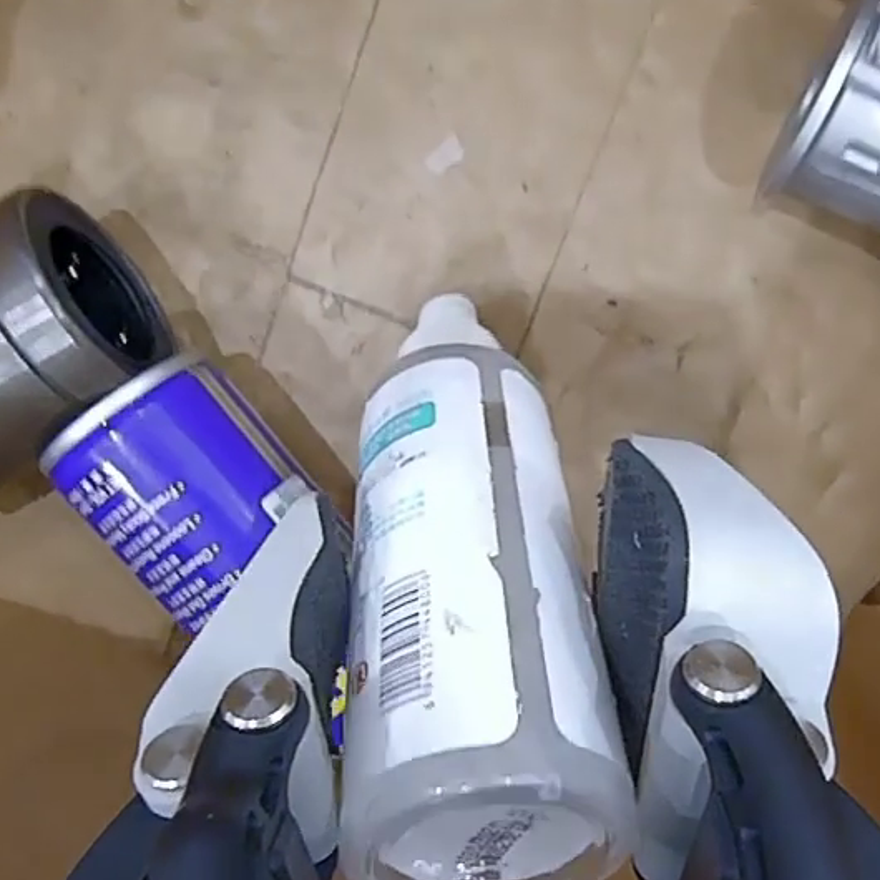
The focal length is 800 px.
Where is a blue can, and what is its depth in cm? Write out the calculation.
Location: (176, 469)
Edge pixels: (110, 547), (257, 415)
Span in pixels = sqrt((257 - 110)^2 + (547 - 415)^2) = 198 px
True span ≈ 4.0 cm
Depth = focal length * true span / span in pixels = 800 * 4.0 / 198 = 16.2 cm
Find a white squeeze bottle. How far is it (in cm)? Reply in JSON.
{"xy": [465, 694], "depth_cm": 9.4}
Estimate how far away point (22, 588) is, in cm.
21.4
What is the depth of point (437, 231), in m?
0.196
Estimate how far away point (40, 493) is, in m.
0.209
